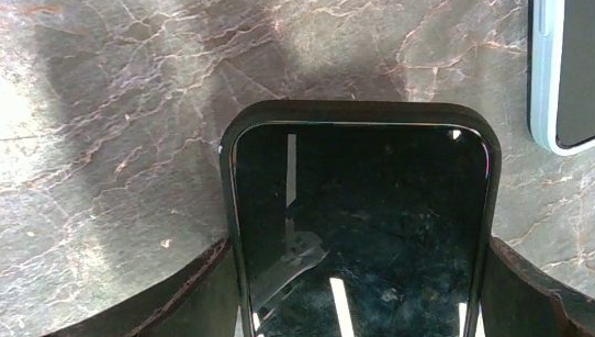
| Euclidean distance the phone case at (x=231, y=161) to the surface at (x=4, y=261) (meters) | 0.067 |
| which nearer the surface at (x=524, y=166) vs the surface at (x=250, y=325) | surface at (x=250, y=325) |
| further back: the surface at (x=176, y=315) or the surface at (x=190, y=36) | surface at (x=190, y=36) |
